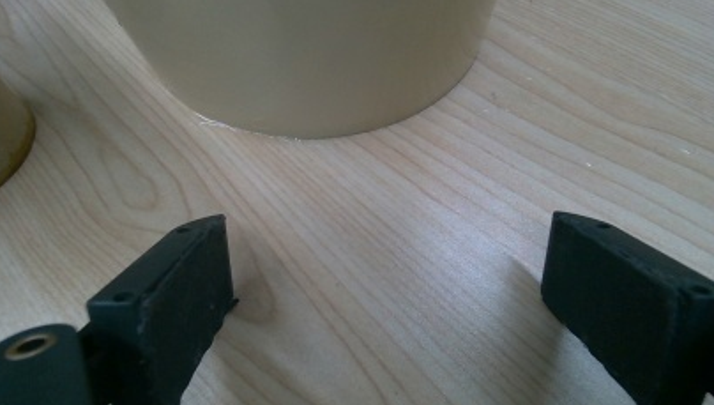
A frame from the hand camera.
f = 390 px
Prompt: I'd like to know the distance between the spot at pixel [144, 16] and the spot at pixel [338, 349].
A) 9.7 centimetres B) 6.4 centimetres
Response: A) 9.7 centimetres

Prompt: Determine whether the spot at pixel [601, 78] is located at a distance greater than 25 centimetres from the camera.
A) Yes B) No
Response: B) No

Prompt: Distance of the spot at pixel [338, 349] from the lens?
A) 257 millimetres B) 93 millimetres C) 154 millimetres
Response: B) 93 millimetres

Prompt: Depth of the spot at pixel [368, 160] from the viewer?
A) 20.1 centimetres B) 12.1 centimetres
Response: B) 12.1 centimetres

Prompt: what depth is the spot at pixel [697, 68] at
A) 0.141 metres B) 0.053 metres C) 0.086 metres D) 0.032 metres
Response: A) 0.141 metres

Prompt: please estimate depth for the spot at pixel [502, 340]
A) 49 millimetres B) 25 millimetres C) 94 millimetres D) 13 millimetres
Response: C) 94 millimetres

